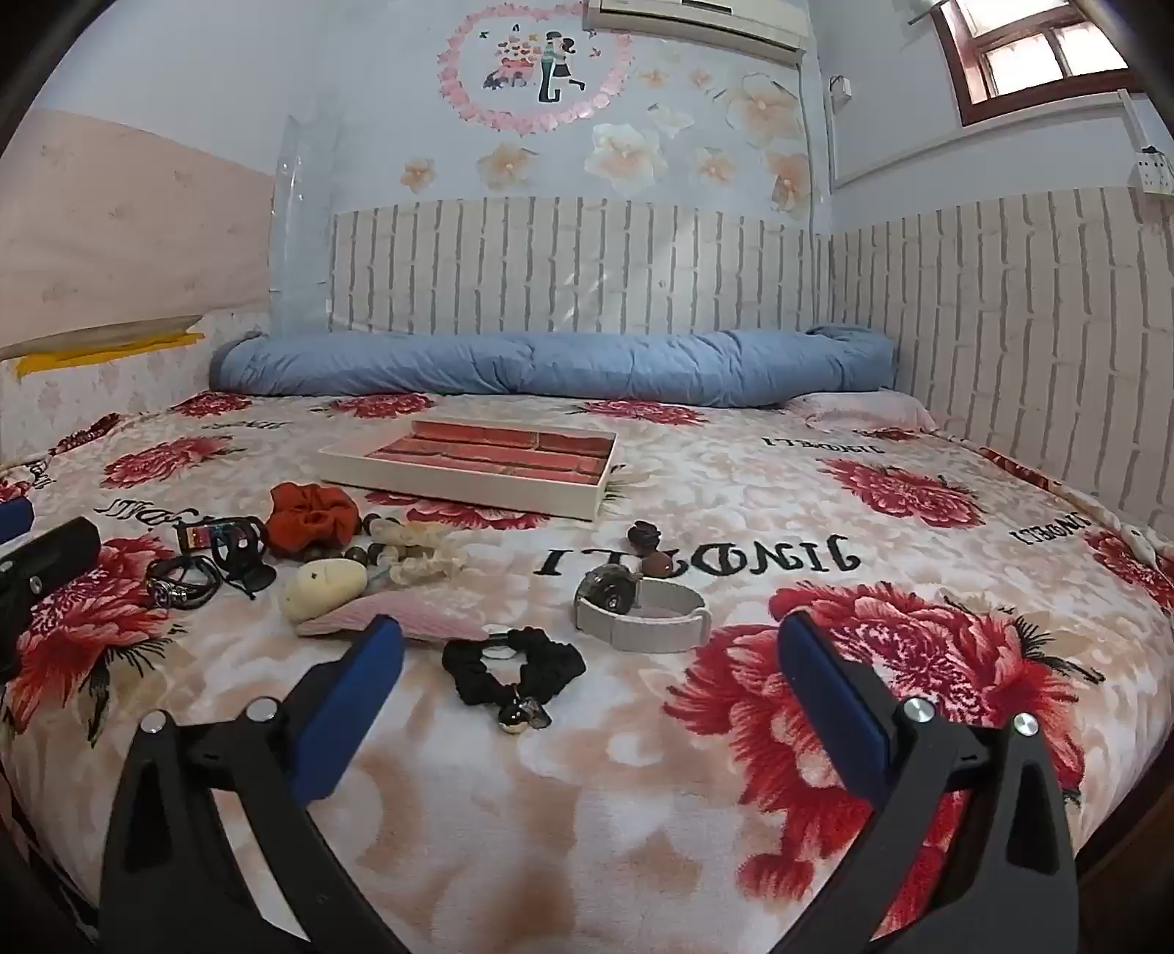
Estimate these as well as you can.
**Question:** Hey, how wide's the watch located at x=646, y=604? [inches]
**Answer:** 3.2

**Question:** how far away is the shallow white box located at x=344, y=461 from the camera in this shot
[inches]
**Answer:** 18.0

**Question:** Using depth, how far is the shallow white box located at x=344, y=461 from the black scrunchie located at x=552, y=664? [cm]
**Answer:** 37.5

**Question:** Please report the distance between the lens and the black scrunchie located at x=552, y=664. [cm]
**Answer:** 20.8

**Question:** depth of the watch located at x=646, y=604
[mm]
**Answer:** 288

